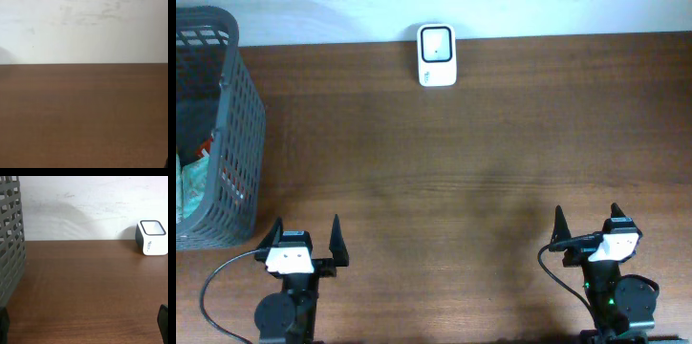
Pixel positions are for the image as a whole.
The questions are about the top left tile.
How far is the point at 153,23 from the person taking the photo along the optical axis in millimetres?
606

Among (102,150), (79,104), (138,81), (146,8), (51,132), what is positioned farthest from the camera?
(146,8)

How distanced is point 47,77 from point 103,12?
23.1 cm

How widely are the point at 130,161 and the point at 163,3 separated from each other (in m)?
0.44

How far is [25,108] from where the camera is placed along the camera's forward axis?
42.2 centimetres

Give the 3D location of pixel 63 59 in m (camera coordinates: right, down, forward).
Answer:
(-0.062, -0.074, 0.630)

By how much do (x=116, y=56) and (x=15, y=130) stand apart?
1.267 feet

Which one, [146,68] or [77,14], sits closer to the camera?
[77,14]

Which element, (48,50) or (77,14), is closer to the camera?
(77,14)

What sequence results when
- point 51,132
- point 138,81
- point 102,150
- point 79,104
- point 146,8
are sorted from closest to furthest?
point 102,150
point 51,132
point 79,104
point 138,81
point 146,8

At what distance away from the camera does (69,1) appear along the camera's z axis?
0.56 metres

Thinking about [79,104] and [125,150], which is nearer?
[125,150]

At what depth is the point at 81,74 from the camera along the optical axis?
0.58 m

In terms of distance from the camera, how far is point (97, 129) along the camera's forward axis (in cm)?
37.7

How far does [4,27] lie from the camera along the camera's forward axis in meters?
0.57

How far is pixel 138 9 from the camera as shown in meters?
0.58

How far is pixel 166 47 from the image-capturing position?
643mm

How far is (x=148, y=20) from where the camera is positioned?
0.60 metres

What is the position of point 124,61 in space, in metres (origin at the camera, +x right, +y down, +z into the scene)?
(0.117, -0.068, 0.650)

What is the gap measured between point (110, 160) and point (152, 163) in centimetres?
6.1

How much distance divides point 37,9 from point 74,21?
0.10 meters

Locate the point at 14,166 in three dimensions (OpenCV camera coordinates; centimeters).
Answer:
(-10.0, 11.9, 29.4)

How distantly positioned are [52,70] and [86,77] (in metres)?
0.10
